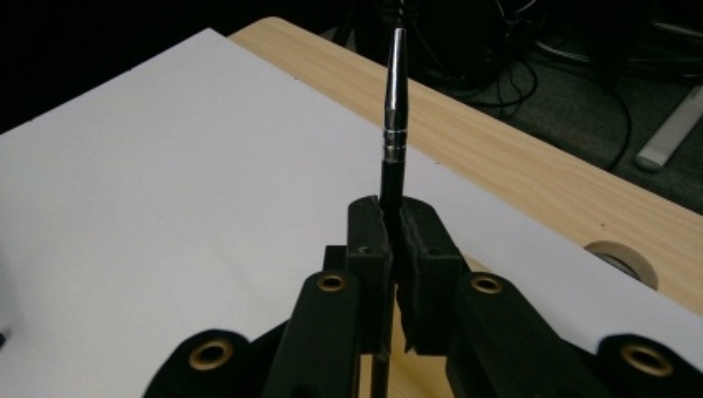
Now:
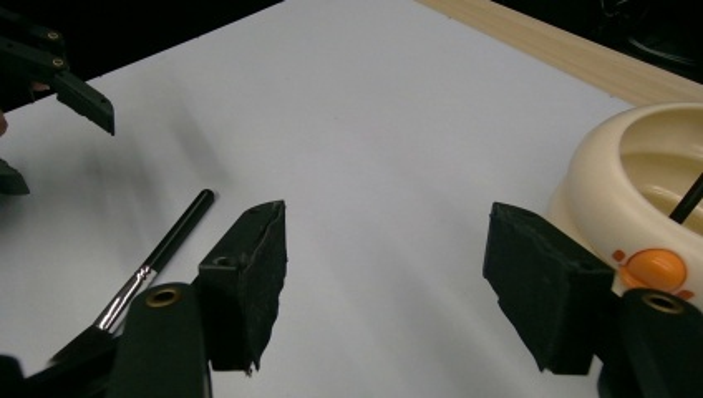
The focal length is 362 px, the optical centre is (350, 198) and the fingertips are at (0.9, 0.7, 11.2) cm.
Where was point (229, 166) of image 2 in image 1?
[28, 305]
